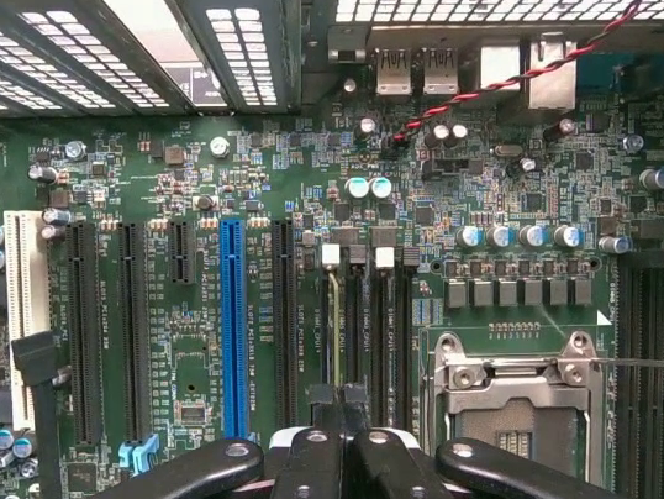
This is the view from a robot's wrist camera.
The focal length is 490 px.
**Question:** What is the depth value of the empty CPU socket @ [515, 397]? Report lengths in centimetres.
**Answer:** 20.3

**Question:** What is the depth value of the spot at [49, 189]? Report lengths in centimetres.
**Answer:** 19.4

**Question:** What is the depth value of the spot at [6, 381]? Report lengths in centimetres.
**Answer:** 19.7

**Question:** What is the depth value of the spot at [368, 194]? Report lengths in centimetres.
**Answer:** 20.1

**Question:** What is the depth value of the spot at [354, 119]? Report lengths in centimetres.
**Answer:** 20.0

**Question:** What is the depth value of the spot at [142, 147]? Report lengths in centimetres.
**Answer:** 19.6

